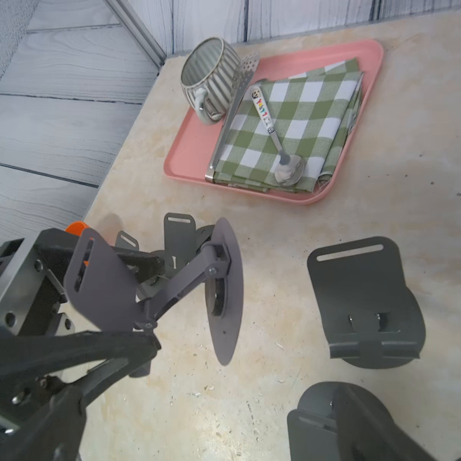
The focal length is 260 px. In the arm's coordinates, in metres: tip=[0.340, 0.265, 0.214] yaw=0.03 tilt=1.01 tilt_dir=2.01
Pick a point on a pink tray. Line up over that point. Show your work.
Pink tray: at (190, 152)
Spot straight below the gripper: (324, 379)
Error right in the image ≈ -0.171 m
Error up in the image ≈ 0.342 m
Image right, in the arm's axes = (cos(yaw), sin(yaw)) = (cos(0.03), sin(0.03)) = (1.000, 0.030)
Image up, in the arm's axes = (-sin(yaw), cos(yaw)) = (-0.030, 1.000)
Move = error right × image right + error up × image up = -0.171 × (1.000, 0.030) + 0.342 × (-0.030, 1.000) = (-0.181, 0.337) m
New position = tip + move = (0.340, 0.265) + (-0.181, 0.337) = (0.159, 0.602) m
Distance to move = √((-0.181)² + 0.337²) = 0.383 m
Lined up to begin with (within 0.02 m)? 0.383 ≥ 0.02, so no
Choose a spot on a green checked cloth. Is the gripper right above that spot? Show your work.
Green checked cloth: at (313, 101)
Spot straight below the gripper: (324, 379)
Error right in the image ≈ 0.042 m (as if seen from straight overhead; perspective puts the point's pixel left of the landing spot)
Error up in the image ≈ 0.310 m
Image right, in the arm's axes = (cos(yaw), sin(yaw)) = (cos(0.03), sin(0.03)) = (1.000, 0.030)
Image up, in the arm's axes = (-sin(yaw), cos(yaw)) = (-0.030, 1.000)
Move = error right × image right + error up × image up = 0.042 × (1.000, 0.030) + 0.310 × (-0.030, 1.000) = (0.033, 0.311) m
New position = tip + move = (0.340, 0.265) + (0.033, 0.311) = (0.373, 0.576) m
Distance to move = √(0.033² + 0.311²) = 0.313 m
Lined up (within 0.02 m)? 0.313 ≥ 0.02, so no
